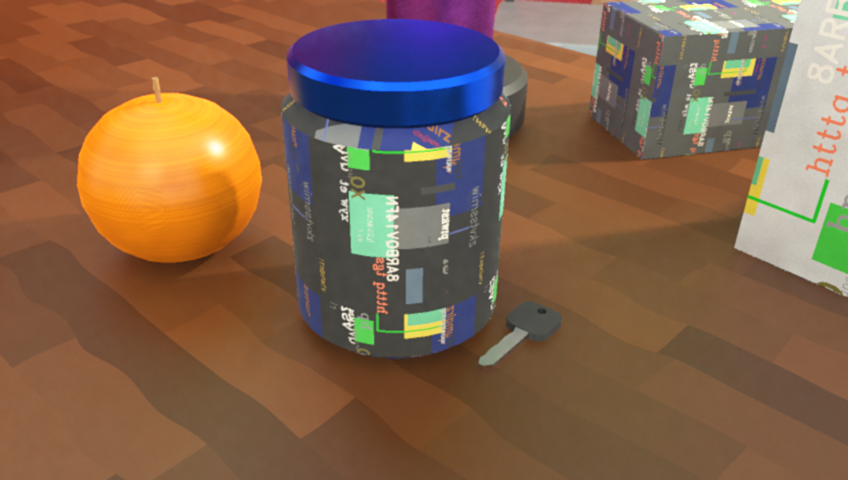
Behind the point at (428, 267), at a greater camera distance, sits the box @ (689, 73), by 157 millimeters.
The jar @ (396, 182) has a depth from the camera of 240 millimeters.
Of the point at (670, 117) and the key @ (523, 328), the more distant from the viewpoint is the point at (670, 117).
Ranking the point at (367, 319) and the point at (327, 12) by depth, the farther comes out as the point at (327, 12).
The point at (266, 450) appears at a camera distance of 246 millimeters.
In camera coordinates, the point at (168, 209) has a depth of 300 millimeters.
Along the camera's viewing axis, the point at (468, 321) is 282 millimeters out.
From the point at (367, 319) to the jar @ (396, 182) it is 56 millimeters.
